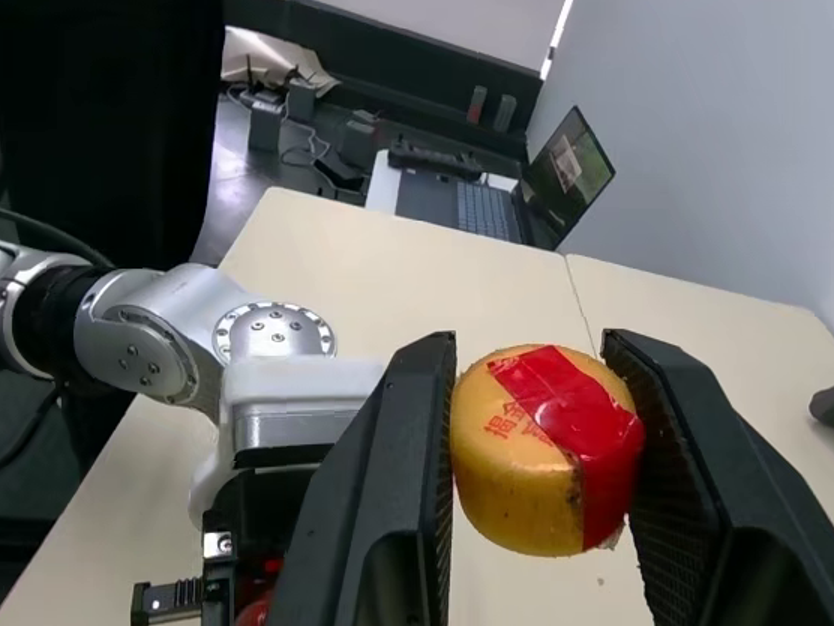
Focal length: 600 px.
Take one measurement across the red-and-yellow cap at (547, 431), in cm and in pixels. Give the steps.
True size ≈ 2.9 cm
Opposite edges: (547, 344), (547, 556)
Apparent size = 556 − 344 = 212 px
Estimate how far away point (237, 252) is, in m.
0.586
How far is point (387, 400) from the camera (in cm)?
7.4
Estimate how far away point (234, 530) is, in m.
0.178
